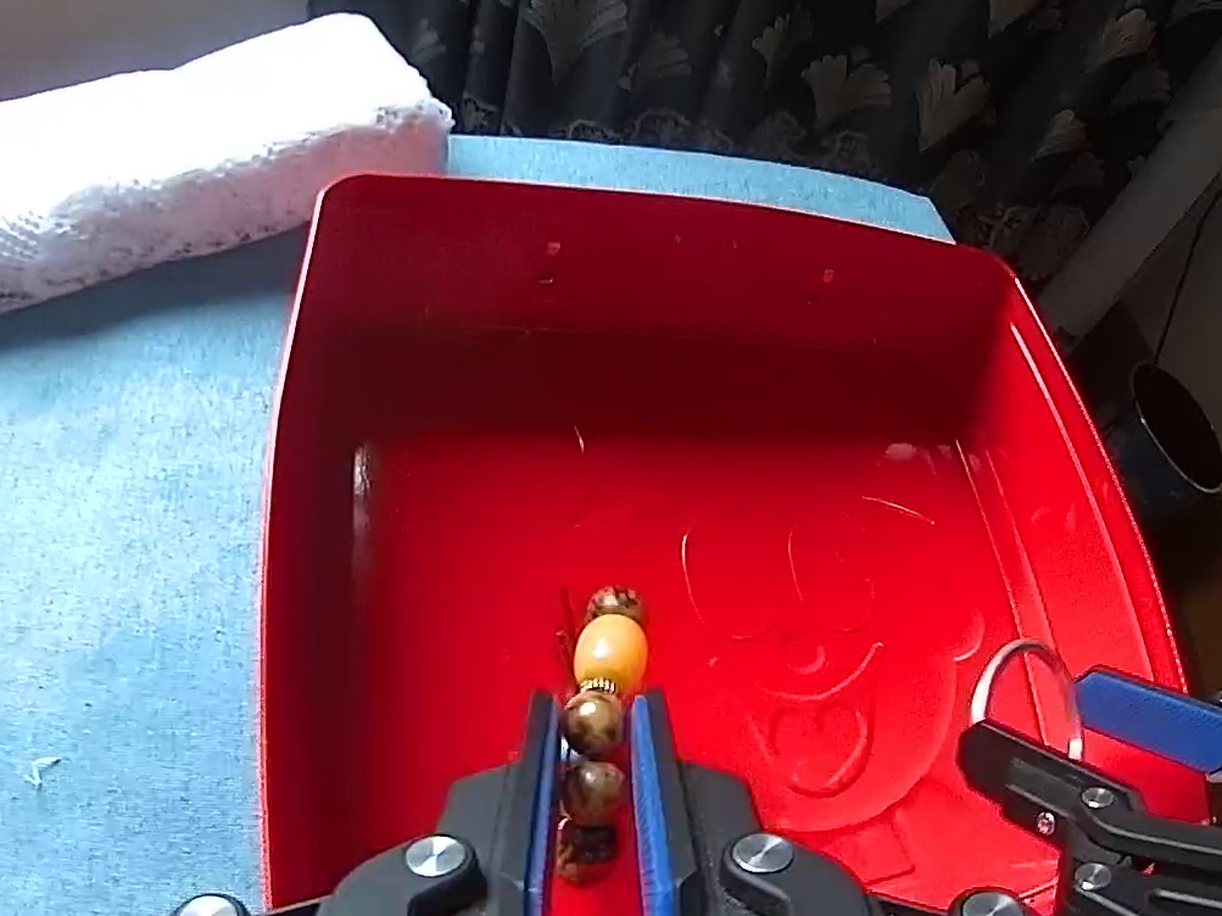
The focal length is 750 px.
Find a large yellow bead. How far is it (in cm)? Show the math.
Position in the image: (612, 648)
Opposite edges: (576, 644), (647, 659)
Apparent size = √((647 - 576)² + (659 - 644)²) = 73 px
Real size ≈ 1.3 cm
Depth = focal length × real size / apparent size = 750 × 1.3 / 73 = 13.4 cm
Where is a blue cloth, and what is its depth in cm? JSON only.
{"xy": [3, 571], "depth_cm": 18.1}
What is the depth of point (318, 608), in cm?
19.1
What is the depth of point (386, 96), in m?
0.246
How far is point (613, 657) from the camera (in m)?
0.127
